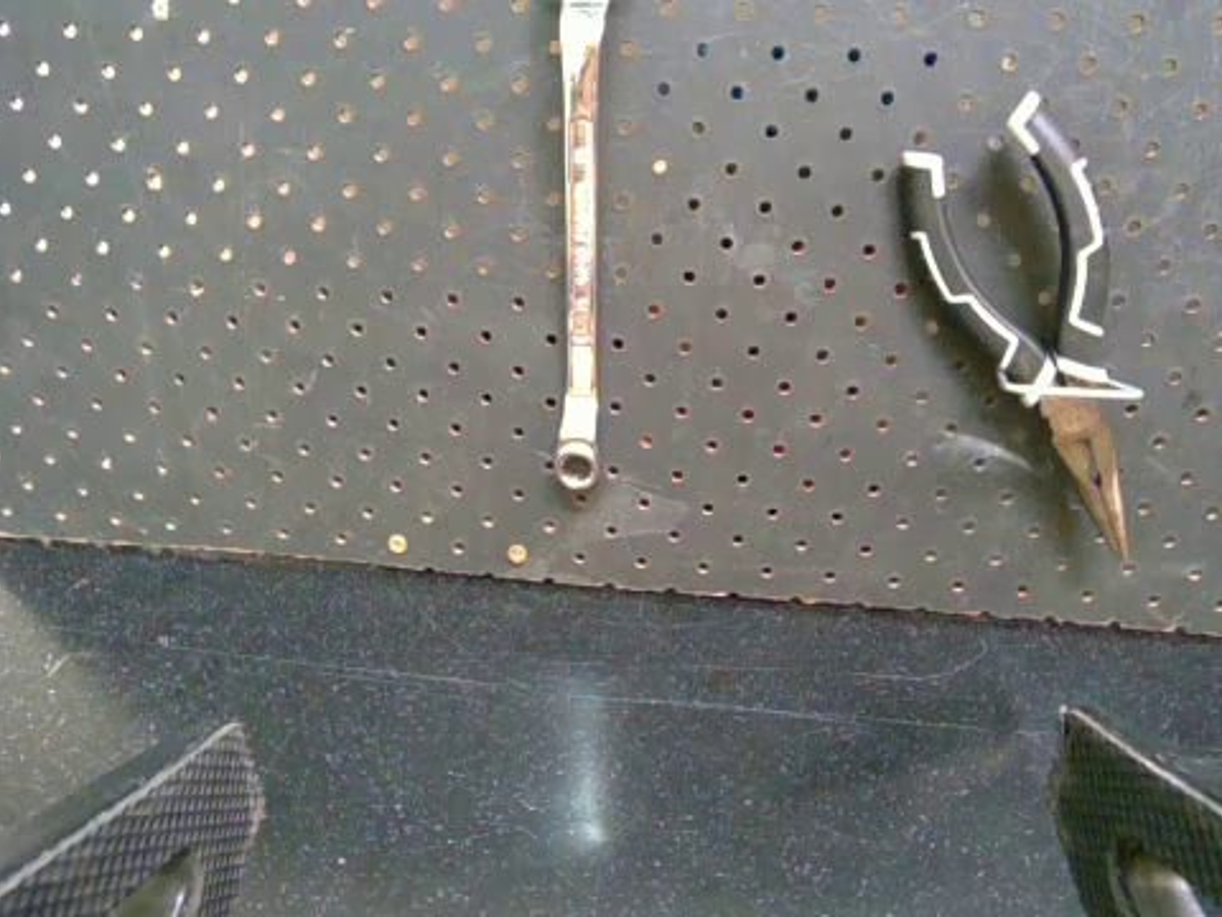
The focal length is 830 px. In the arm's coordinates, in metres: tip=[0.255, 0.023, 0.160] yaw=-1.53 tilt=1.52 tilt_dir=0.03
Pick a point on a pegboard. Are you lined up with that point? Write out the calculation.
Pegboard: pixel (225, 189)
Where the gripper would land if lowered vertically: below the image
Gap right in the image ≈ -0.174 m
Gap up in the image ≈ 0.250 m
Image right, in the arm's axes = (cos(yaw), sin(yaw)) = (cos(-1.53), sin(-1.53)) = (0.041, -0.999)
Image up, in the arm's axes = (-sin(yaw), cos(yaw)) = (0.999, 0.041)
Move = gap right * image right + gap up * image up = -0.174 * (0.041, -0.999) + 0.250 * (0.999, 0.041) = (0.243, 0.184) m
Goal = tip + move = (0.255, 0.023) + (0.243, 0.184) = (0.498, 0.207) m
Distance to move = sqrt(0.243^2 + 0.184^2) = 0.305 m
Lined up (within 0.02 m)? 0.305 >= 0.02, so no
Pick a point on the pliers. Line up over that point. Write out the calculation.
Pliers: pixel (1062, 383)
Where the gripper would land if lowered vertically: below the image
Gap right in the image ≈ 0.143 m
Gap up in the image ≈ 0.213 m
Image right, in the arm's axes = (cos(yaw), sin(yaw)) = (cos(-1.53), sin(-1.53)) = (0.041, -0.999)
Image up, in the arm's axes = (-sin(yaw), cos(yaw)) = (0.999, 0.041)
Move = gap right * image right + gap up * image up = 0.143 * (0.041, -0.999) + 0.213 * (0.999, 0.041) = (0.219, -0.134) m
Goal = tip + move = (0.255, 0.023) + (0.219, -0.134) = (0.474, -0.111) m
Distance to move = sqrt(0.219^2 + (-0.134)^2) = 0.257 m
Lined up to begin with (within 0.02 m)? 0.257 >= 0.02, so no
